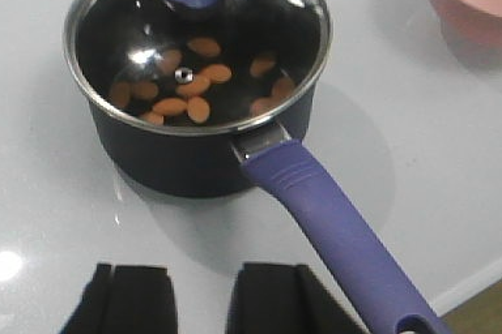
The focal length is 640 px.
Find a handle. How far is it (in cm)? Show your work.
Location: (374, 283)
Endpoints: (340, 287), (386, 250)
Size in the image = √((386 − 340)² + (287 − 250)²) = 59 px
Actual size ≈ 2.8 cm
Distance = focal length × actual size / size in the image = 640 × 2.8 / 59 = 30.4 cm
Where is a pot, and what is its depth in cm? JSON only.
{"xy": [198, 39], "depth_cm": 51.5}
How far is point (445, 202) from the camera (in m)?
0.43
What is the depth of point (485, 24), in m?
0.46
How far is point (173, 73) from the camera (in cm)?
49.9
